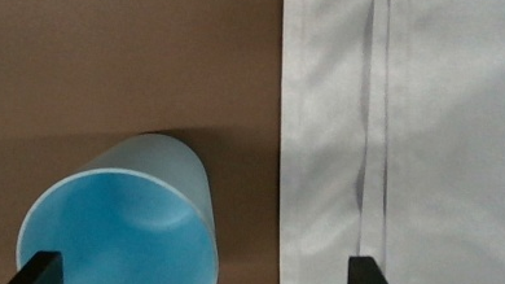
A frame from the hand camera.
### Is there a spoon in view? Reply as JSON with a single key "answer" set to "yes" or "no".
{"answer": "no"}

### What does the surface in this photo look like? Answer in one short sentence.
It is a plain brown surface, with a creased white sheet of material covering the right side.

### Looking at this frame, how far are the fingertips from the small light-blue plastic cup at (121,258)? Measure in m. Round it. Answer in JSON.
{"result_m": 0.10}

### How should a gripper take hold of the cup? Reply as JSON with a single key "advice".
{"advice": "Grip it gently by the wall or rim, without squeezing hard enough to bend it."}

